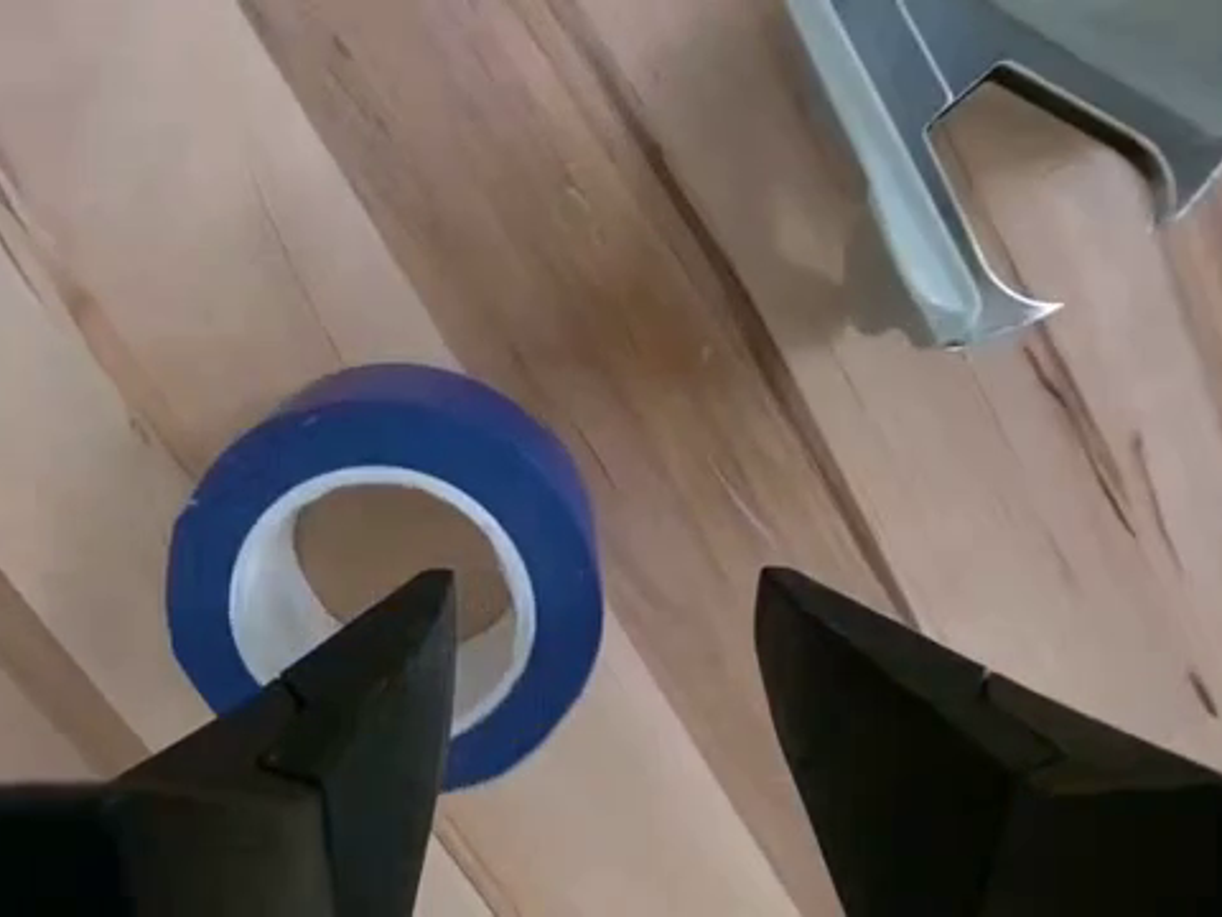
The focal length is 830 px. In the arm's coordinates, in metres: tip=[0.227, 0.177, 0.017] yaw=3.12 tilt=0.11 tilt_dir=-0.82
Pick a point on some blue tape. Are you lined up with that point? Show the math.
Blue tape: at (563, 551)
Spot straight below the gripper: (620, 520)
Gap right in the image ≈ -0.007 m
Gap up in the image ≈ 0.007 m, ignoring height (the point only appears below the landing spot because of the viewpoint)
Image right, in the arm's axes = (cos(yaw), sin(yaw)) = (cos(3.12), sin(3.12)) = (-1.000, 0.022)
Image up, in the arm's axes = (-sin(yaw), cos(yaw)) = (-0.022, -1.000)
Move = gap right * image right + gap up * image up = -0.007 * (-1.000, 0.022) + 0.007 * (-0.022, -1.000) = (0.007, -0.007) m
Goal = tip + move = (0.227, 0.177) + (0.007, -0.007) = (0.234, 0.170) m
Distance to move = sqrt(0.007^2 + (-0.007)^2) = 0.010 m
Lined up (within 0.02 m)? 0.010 < 0.02, so yes
